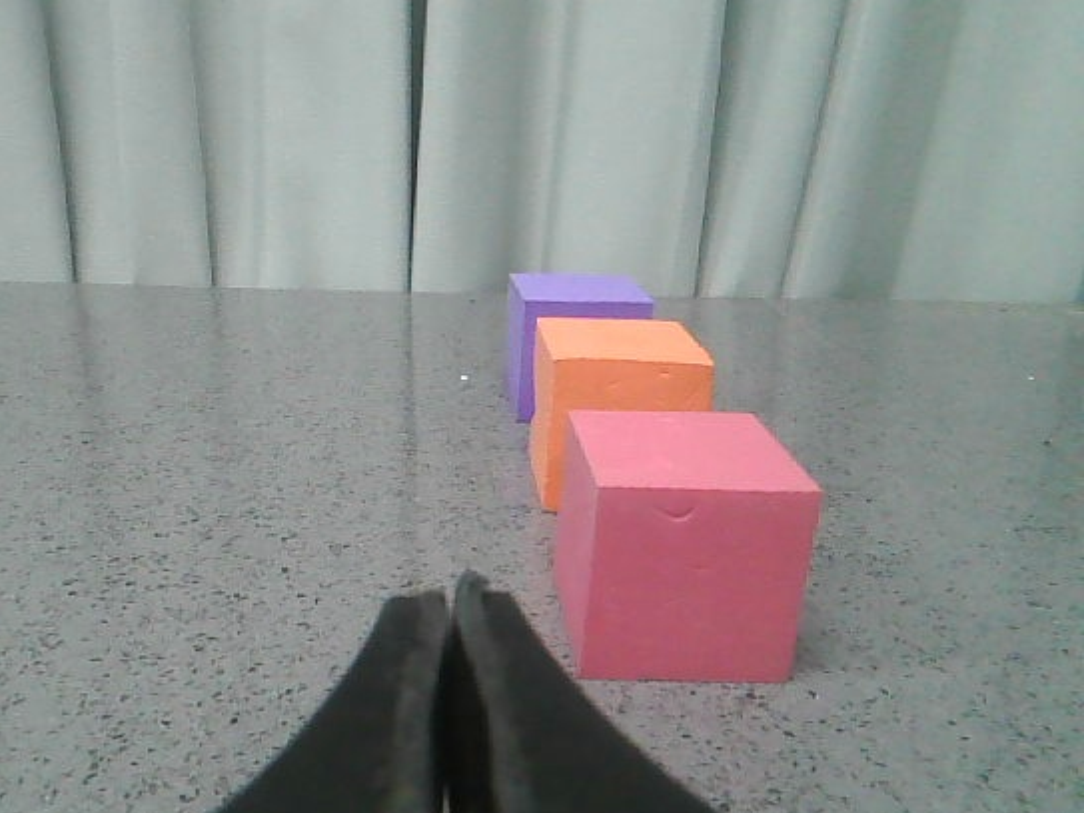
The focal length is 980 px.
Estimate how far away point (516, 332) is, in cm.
47.2
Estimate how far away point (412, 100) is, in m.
0.670
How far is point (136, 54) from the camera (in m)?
0.642
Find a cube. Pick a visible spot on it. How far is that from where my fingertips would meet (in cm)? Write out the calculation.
Where the fingertips would meet: pixel (443, 715), depth ≈ 11.6 cm
Cube: pixel (687, 524), depth ≈ 26.1 cm
Ahead = object depth − fingertip depth = 26.1 − 11.6 = 14.5 cm
Right of the fingertips ≈ 6.4 cm
Down from the fingertips ≈ -0.9 cm
Total distance = √(ahead² + right² + down²) = √(14.5² + 6.4² + (-0.9)²) = 15.9 cm
